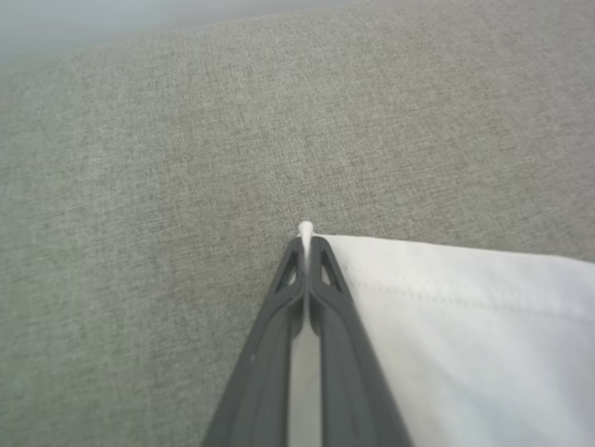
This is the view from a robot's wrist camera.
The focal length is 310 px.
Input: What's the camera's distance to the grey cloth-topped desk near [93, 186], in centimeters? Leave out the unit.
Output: 9.8
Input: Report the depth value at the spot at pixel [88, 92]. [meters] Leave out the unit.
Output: 0.113
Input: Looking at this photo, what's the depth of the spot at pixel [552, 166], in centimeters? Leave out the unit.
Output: 9.9
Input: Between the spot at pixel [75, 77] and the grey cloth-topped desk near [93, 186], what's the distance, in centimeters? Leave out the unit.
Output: 5.4
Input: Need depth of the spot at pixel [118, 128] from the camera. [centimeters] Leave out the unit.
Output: 10.5
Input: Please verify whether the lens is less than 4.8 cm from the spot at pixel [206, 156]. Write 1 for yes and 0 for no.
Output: 0
